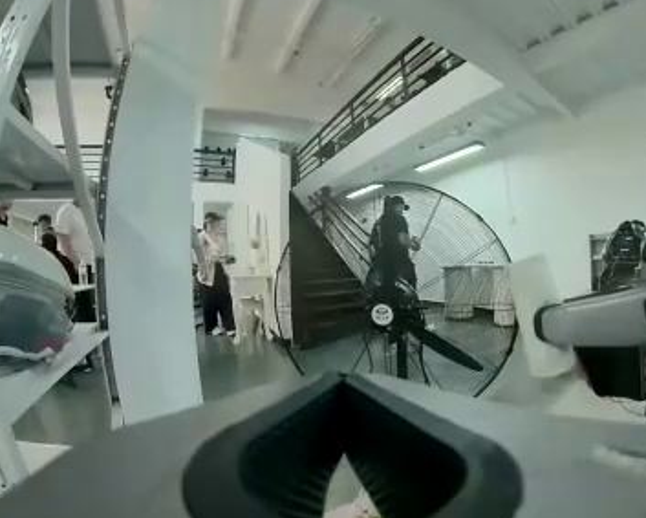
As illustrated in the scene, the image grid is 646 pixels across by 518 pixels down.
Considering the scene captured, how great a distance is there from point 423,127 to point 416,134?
162mm

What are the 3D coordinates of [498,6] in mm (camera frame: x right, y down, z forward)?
(1157, -1669, 1194)

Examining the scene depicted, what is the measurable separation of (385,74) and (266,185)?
233.2cm

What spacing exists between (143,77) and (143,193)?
1.112 ft

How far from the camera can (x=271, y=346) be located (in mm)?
2984

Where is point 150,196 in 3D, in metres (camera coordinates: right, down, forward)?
(-0.449, -0.155, 0.646)

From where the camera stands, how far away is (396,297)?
79.6cm

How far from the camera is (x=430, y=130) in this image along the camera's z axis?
2699mm

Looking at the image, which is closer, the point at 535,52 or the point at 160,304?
the point at 160,304

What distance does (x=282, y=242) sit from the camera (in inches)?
106.65

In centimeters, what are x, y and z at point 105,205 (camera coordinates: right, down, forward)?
(-60.3, -13.6, 64.8)

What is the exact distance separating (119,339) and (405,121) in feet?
10.45

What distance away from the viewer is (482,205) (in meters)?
3.28

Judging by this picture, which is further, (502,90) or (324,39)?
(324,39)

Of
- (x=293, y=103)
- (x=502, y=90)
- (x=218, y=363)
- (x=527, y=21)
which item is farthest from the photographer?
(x=293, y=103)

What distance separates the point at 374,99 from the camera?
12.133 ft

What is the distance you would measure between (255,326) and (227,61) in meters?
5.77

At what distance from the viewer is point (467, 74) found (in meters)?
2.02

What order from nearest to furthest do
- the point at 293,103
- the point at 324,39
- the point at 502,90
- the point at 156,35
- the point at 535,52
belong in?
the point at 156,35 → the point at 535,52 → the point at 502,90 → the point at 324,39 → the point at 293,103

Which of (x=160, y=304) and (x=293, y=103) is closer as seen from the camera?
(x=160, y=304)

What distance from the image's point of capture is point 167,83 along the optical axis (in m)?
0.64

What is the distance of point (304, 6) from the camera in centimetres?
391.9

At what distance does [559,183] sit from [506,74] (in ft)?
5.14
